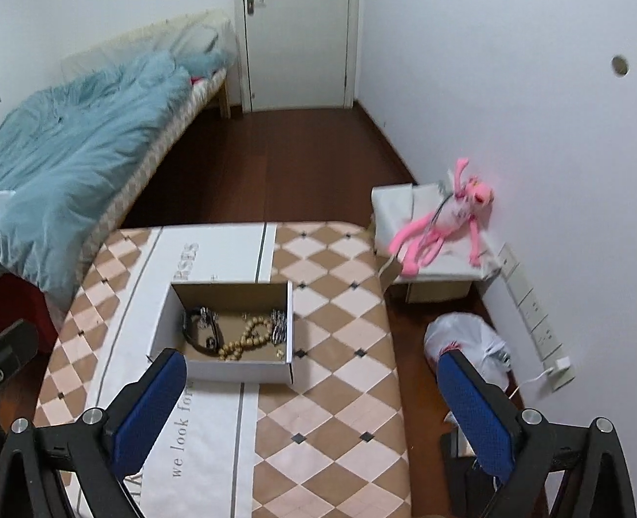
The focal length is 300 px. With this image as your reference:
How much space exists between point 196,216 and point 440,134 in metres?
1.125

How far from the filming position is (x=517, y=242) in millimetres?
711

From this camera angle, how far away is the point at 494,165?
0.774 metres

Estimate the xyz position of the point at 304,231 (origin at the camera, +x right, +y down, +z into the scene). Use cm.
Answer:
(-2.7, -5.2, 57.5)

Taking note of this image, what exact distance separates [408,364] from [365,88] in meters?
1.975

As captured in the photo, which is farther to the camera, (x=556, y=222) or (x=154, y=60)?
(x=154, y=60)

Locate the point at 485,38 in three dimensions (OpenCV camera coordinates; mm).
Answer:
(512, -674, 632)

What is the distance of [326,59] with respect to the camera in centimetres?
201.1

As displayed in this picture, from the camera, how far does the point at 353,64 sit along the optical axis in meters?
2.067

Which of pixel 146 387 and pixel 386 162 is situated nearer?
pixel 146 387

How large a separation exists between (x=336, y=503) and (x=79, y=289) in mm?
570

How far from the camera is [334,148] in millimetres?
1806

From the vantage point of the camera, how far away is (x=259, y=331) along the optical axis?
1.385ft

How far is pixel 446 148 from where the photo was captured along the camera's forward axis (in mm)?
1047

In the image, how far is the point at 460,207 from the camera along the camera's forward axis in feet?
2.811

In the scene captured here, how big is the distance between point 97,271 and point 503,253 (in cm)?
103.4

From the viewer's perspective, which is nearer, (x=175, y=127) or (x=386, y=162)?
(x=175, y=127)

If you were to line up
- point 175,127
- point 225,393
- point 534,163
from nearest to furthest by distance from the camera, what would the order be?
point 225,393 → point 534,163 → point 175,127

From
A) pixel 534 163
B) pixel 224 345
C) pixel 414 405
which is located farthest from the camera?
pixel 414 405

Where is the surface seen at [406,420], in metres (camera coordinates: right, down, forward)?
(0.243, 0.436, 0.718)

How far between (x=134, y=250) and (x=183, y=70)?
1.297m

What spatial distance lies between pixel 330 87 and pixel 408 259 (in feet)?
6.587

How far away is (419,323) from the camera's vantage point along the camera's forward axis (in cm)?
93.1
